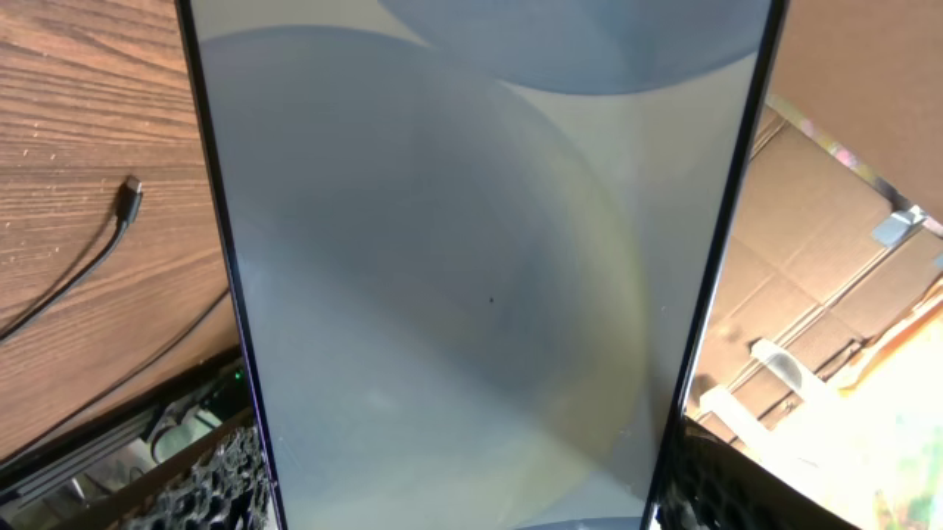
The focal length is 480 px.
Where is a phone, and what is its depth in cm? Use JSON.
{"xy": [479, 152], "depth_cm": 6.8}
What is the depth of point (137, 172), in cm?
28.7
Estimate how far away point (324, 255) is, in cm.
7.5
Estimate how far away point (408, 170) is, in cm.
7.0
